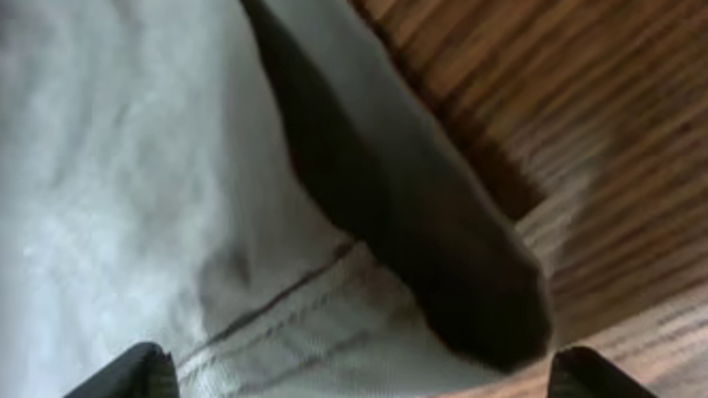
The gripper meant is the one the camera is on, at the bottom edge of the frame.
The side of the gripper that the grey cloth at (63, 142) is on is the left.
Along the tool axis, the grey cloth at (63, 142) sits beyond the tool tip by 0.03 m.
